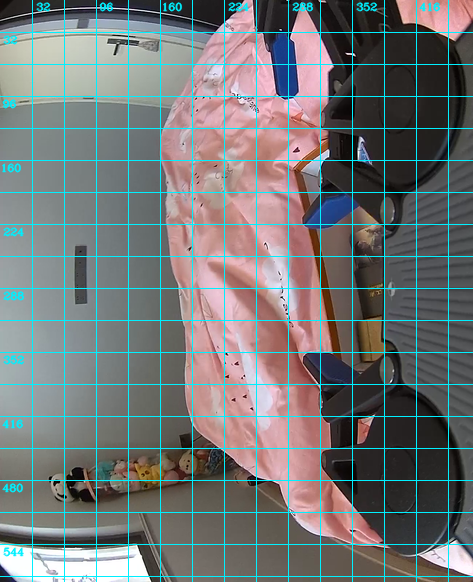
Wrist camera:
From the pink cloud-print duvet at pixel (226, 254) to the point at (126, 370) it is 154 centimeters.
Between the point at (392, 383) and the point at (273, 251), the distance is 43 centimeters.
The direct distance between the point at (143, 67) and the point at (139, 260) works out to 160 centimeters.
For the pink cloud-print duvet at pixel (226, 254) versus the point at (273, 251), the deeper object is the pink cloud-print duvet at pixel (226, 254).
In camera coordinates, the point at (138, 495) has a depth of 134 centimeters.
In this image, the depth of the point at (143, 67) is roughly 149 centimeters.
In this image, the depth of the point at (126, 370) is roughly 172 centimeters.
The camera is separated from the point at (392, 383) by 6 centimeters.
